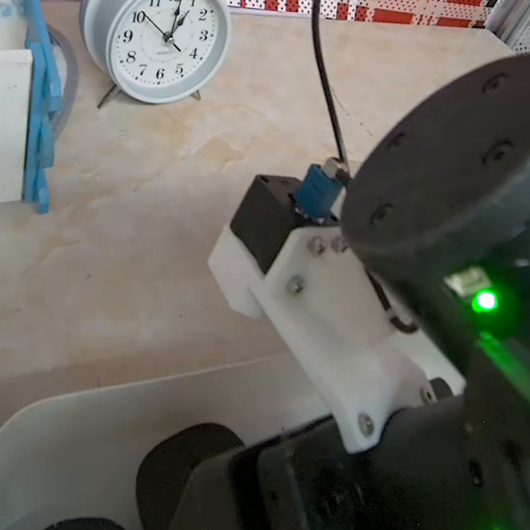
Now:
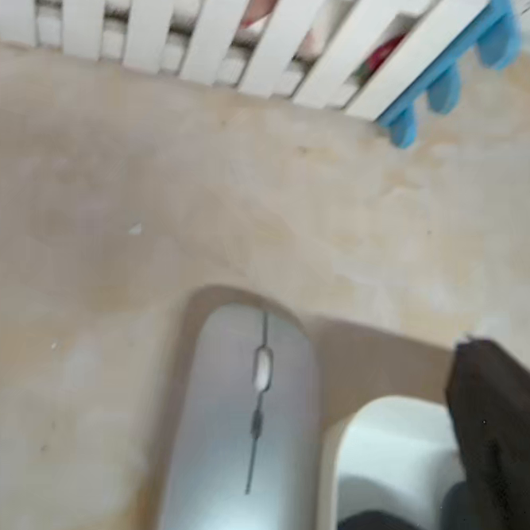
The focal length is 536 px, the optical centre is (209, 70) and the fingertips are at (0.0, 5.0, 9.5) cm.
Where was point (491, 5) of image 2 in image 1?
[35, 63]
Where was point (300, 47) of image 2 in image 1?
out of view
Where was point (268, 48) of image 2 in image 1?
out of view
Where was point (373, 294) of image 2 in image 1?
[34, 351]
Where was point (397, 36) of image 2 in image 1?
out of view
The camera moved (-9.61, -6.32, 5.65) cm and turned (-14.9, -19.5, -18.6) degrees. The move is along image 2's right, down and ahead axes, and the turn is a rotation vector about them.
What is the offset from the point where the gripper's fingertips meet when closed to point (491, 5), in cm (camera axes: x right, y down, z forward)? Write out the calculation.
Match in image 1: (35, 63)
Lens distortion: small
With the camera's turn undone = (35, 63) rotated by (14.9, 19.5, 18.6) degrees = (252, -102)
Parallax in x = 252 − 491 = -239 px
Pixels from centre = 252 − 209 = 43 px
Depth = (focal length × move right − pixels from centre × move ahead) ÷ parallax = (536 × (-9.61) − 43 × 5.65) ÷ (-239) = (-5150.96 − 242.95) ÷ (-239) = -5393.91 ÷ (-239) = 22.6 cm
Right of the camera = (x − centre x) × depth ÷ focal length = (491 − 209) × 22.6 ÷ 536 = 11.9 cm
Down from the camera = (y − centre y) × depth ÷ focal length = (5 − 70) × 22.6 ÷ 536 = -2.7 cm
From the fingertips = (right, down, depth) − fingertips = (11.9, -2.7, 22.6) − (0.0, 5.0, 9.5) = (11.9, -7.7, 13.1) cm
Is that point where the fingertips would close? no
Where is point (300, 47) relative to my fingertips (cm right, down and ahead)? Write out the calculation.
Match in image 1: out of view, so can't triangulate
Estimated depth ≈ 26.1 cm
Right of the camera = (x − centre x) × depth ÷ focal length = (300 − 209) × 26.1 ÷ 536 = 4.4 cm
Down from the camera = (y − centre y) × depth ÷ focal length = (47 − 70) × 26.1 ÷ 536 = -1.1 cm
From the fingertips = (right, down, depth) − fingertips = (4.4, -1.1, 26.1) − (0.0, 5.0, 9.5) = (4.4, -6.1, 16.6) cm
Is that point where the fingertips would close? no
